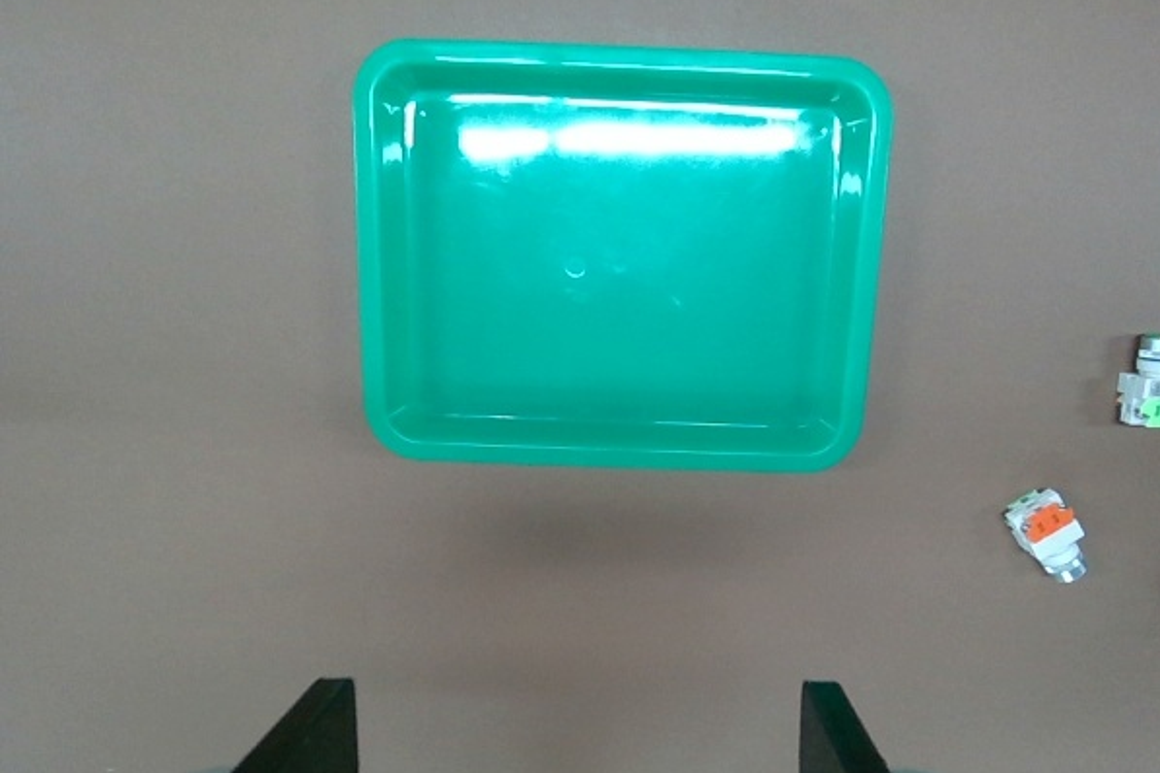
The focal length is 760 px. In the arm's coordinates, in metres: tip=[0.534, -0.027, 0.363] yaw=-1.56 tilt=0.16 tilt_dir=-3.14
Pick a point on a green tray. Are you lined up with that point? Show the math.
Green tray: pixel (613, 59)
Going straight down, the gripper lands at: (612, 373)
Gap right in the picture ~ 0.005 m
Gap up in the picture ~ 0.196 m
Picture right, in the arm's axes = (cos(yaw), sin(yaw)) = (cos(-1.56), sin(-1.56)) = (0.011, -1.000)
Picture up, in the arm's axes = (-sin(yaw), cos(yaw)) = (1.000, 0.011)
Move = gap right * picture right + gap up * picture up = 0.005 * (0.011, -1.000) + 0.196 * (1.000, 0.011) = (0.196, -0.003) m
Goal = tip + move = (0.534, -0.027) + (0.196, -0.003) = (0.730, -0.030) m
Length of the move = sqrt(0.196**2 + (-0.003)**2) = 0.196 m
Lined up (within 0.02 m)? 0.196 >= 0.02, so no
